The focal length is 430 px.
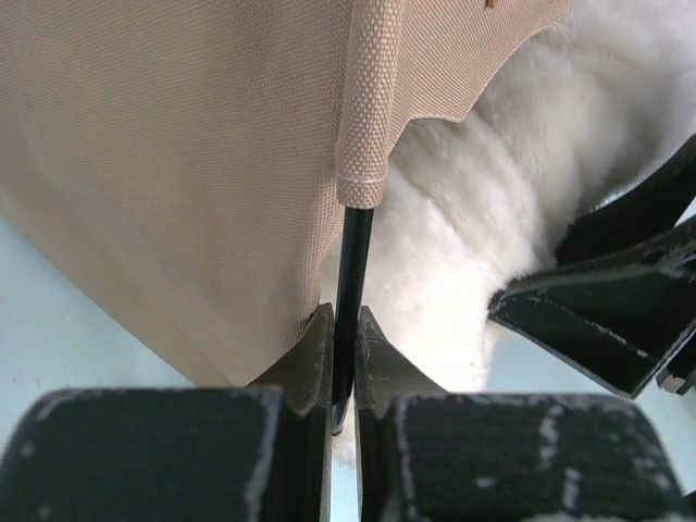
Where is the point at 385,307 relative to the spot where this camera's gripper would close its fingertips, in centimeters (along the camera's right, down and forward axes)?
(1.6, 0.0, 2.9)

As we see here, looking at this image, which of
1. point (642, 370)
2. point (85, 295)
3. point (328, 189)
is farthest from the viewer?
point (85, 295)

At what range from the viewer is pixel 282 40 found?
9.8cm

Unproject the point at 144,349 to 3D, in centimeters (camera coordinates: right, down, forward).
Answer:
(-15.7, 6.5, 32.0)

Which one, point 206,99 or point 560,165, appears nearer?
point 206,99

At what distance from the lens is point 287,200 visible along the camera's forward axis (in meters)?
0.12

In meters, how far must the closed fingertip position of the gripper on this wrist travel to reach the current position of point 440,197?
0.07

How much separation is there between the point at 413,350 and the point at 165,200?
0.12m

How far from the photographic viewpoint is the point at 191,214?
15.4 cm

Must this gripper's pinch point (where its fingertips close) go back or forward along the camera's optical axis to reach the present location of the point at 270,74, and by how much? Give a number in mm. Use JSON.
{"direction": "back", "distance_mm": 44}

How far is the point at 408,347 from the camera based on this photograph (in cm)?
18.4

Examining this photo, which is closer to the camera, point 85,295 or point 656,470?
point 656,470

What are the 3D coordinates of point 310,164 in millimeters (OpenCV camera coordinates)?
(-11, -25, 108)

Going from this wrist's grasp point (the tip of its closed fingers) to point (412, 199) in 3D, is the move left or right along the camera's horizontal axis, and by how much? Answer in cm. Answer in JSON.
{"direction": "right", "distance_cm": 2.8}

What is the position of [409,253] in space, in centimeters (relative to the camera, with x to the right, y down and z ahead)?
(2.4, -0.4, 17.9)

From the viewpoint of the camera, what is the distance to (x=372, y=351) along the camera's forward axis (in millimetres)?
99

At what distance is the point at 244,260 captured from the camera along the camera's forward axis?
144 mm

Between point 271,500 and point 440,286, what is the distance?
0.513ft

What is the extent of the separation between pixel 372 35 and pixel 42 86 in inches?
5.32

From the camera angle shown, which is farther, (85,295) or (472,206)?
(85,295)

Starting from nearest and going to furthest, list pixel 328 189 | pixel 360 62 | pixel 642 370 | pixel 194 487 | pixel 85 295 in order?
pixel 194 487
pixel 360 62
pixel 328 189
pixel 642 370
pixel 85 295

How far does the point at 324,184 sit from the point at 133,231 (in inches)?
4.67

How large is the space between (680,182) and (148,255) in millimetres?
248

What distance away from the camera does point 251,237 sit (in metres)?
0.14

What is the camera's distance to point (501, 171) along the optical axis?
0.619 feet

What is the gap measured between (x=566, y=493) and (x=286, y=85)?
0.328ft

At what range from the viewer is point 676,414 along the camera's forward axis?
0.44m
